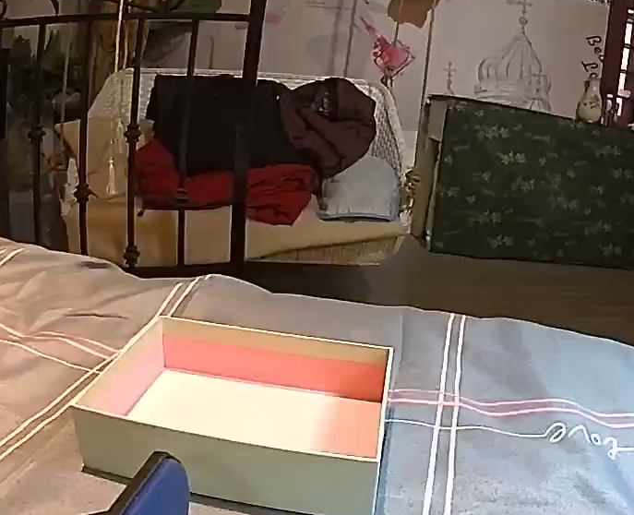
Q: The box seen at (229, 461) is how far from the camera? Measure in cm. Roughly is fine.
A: 32 centimeters
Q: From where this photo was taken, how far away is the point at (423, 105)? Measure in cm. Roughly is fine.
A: 281 centimeters
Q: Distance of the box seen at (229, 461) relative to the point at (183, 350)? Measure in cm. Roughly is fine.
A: 17 centimeters
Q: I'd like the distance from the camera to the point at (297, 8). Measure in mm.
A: 2656 millimeters
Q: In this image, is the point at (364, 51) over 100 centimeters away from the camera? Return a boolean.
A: true
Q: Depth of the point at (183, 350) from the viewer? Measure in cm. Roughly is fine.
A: 47 centimeters
